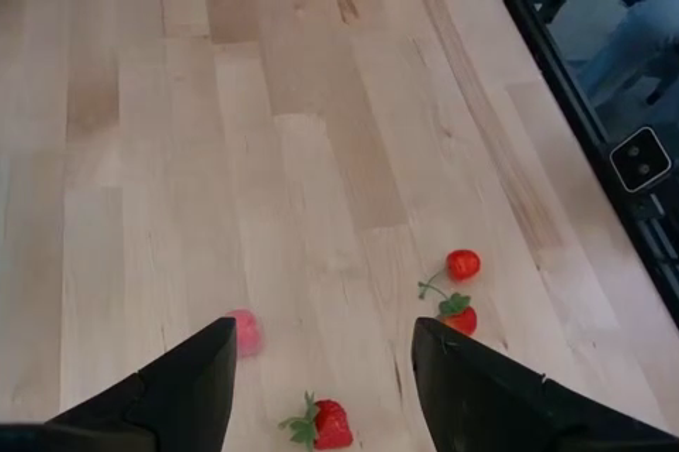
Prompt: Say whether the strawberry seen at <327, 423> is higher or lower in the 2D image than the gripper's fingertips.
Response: lower

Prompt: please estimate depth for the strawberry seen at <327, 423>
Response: approximately 295 mm

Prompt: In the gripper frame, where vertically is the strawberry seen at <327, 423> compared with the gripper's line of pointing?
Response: down by 144 mm

